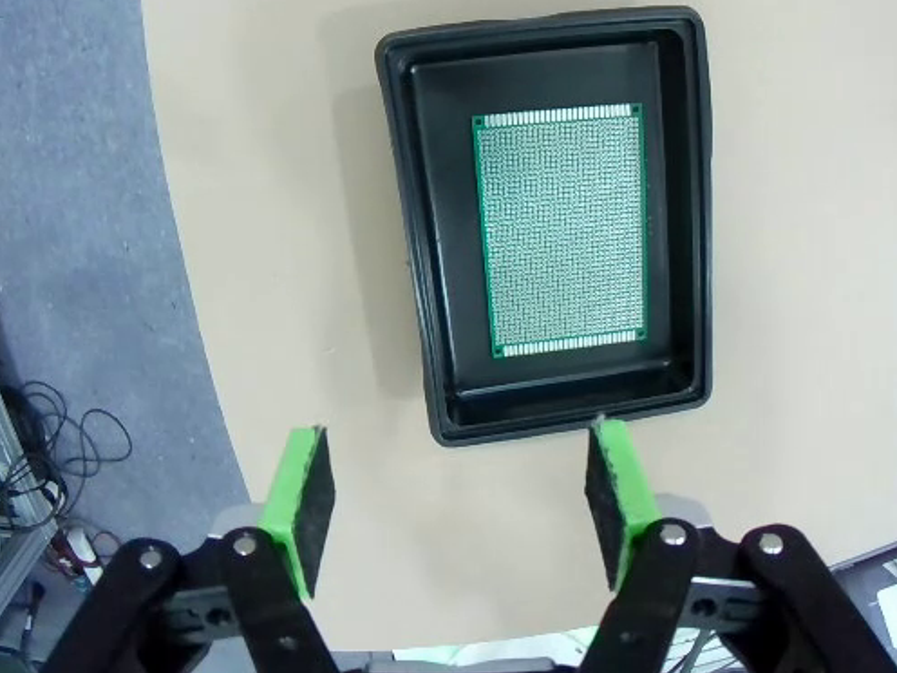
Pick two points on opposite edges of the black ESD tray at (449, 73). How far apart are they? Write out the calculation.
Actual span ≈ 13.3 cm
Edge pixels: (408, 241), (709, 197)
Span in pixels = sqrt((709 - 408)^2 + (241 - 197)^2) = 304 px
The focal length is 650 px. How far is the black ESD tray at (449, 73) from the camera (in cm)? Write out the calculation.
Distance from the camera = focal length * actual span / span in pixels = 650 * 13.3 / 304 = 28.4 cm
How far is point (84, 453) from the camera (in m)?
1.310
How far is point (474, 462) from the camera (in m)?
0.343
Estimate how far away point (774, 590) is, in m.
0.085
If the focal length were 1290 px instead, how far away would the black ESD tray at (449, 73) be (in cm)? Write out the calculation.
Distance from the camera = focal length * actual span / span in pixels = 1290 * 13.3 / 304 = 56.4 cm
